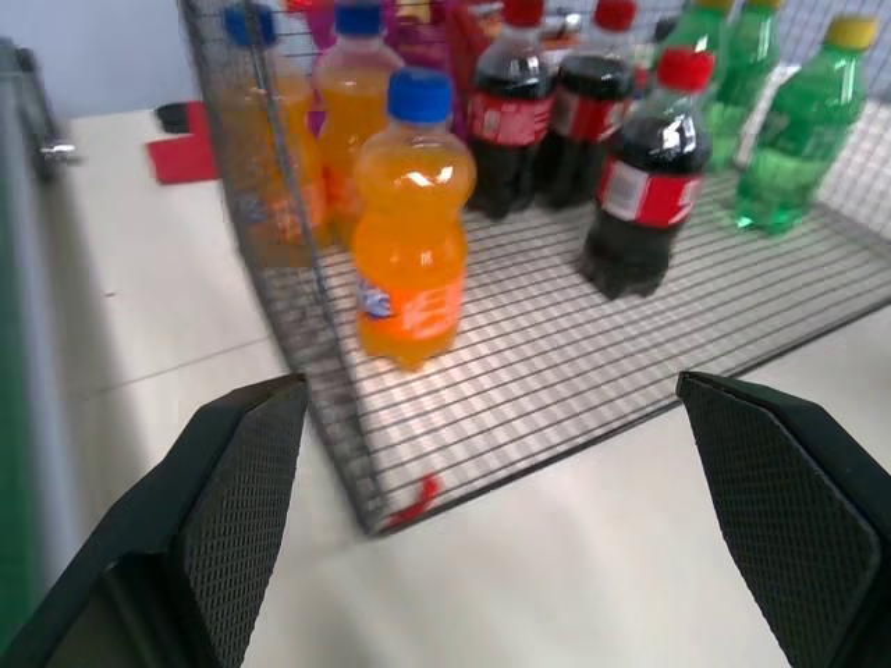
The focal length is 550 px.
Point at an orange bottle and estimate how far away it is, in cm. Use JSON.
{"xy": [415, 173], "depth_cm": 24.1}
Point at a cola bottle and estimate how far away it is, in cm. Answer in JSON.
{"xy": [660, 149], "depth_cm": 30.8}
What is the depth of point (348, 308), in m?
0.355
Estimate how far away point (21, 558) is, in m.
0.161
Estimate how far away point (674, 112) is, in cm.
30.4
